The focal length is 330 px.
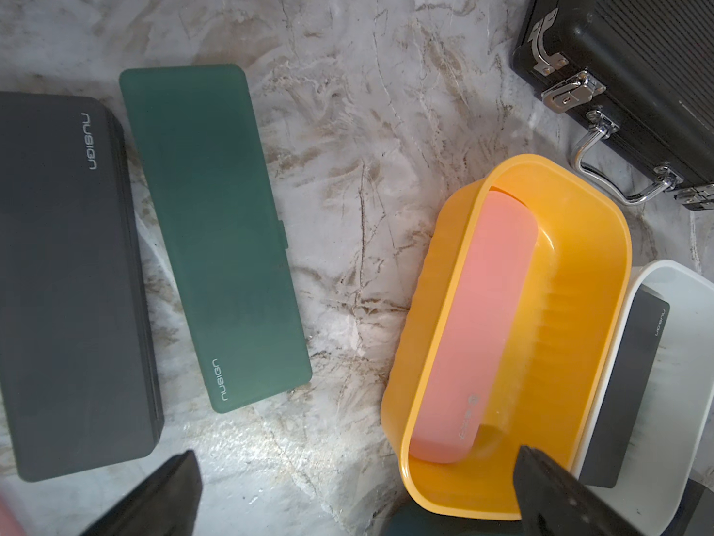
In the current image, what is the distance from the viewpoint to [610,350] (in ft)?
0.873

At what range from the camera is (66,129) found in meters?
0.175

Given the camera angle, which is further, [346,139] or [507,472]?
[507,472]

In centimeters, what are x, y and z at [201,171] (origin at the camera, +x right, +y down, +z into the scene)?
(-9.3, -5.4, 19.8)

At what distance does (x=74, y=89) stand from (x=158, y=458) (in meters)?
0.224

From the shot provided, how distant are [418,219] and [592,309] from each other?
6.58 inches

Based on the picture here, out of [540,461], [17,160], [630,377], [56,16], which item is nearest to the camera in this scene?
[540,461]

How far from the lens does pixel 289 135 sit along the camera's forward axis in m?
0.236

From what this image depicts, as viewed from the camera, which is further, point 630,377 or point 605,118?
point 630,377

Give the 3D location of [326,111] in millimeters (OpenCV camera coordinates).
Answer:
(-22, -107, 244)

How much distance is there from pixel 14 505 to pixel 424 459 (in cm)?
27.5

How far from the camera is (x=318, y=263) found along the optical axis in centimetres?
24.9

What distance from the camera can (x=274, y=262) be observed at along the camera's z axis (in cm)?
21.5

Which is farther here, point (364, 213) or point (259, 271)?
point (364, 213)

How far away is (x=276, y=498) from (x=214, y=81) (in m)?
0.278

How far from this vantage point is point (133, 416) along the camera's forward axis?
7.52 inches

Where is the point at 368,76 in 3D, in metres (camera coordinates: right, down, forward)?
(0.009, -0.135, 0.253)

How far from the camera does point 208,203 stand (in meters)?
0.200

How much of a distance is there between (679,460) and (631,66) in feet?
1.155

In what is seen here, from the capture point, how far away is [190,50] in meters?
0.214

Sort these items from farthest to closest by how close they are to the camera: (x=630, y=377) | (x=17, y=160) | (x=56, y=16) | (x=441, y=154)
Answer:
(x=630, y=377), (x=441, y=154), (x=56, y=16), (x=17, y=160)

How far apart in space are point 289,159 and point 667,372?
1.459 feet

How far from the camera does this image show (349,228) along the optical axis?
10.05 inches
